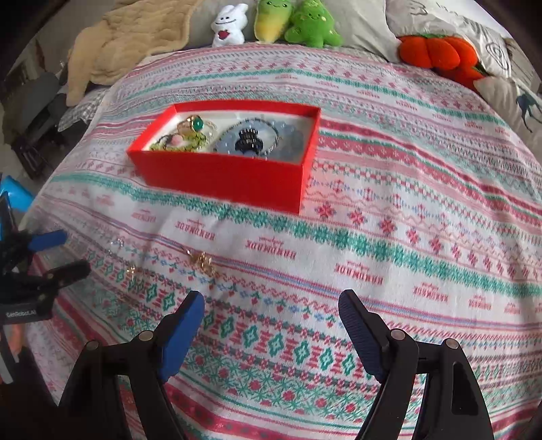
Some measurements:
Please report the distance between the lens and the surface at column 259, row 381.
(A) 10.7 centimetres
(B) 20.7 centimetres
A
Along the viewing direction, how far away is the surface at column 330, row 158?
(A) 8.8 centimetres
(B) 30.2 centimetres
(C) 20.0 centimetres
(D) 13.3 centimetres
C
Is the surface at column 175, row 101 further back in the scene than the surface at column 234, row 284?
(A) No
(B) Yes
B
Kindly provide the distance between the surface at column 234, row 284 and the surface at column 259, row 381.
(A) 3.9 centimetres
(B) 13.4 centimetres
(C) 7.2 centimetres
(D) 25.0 centimetres
C
